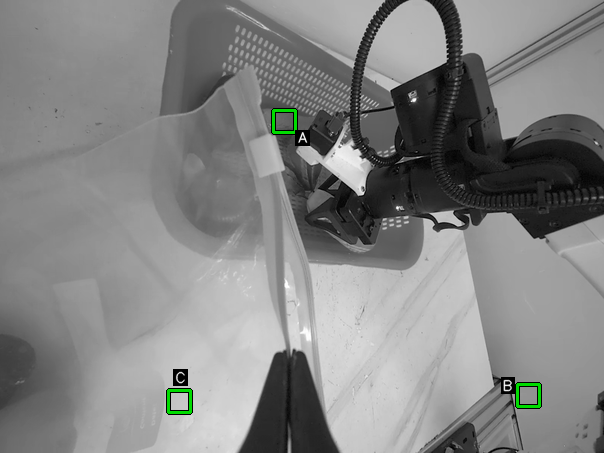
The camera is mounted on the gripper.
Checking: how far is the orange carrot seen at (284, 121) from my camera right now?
14.2 inches
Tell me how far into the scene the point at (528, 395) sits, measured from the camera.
25.7 inches
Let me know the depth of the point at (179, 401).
10.5 inches
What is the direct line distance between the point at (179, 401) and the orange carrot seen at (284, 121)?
13.5 inches
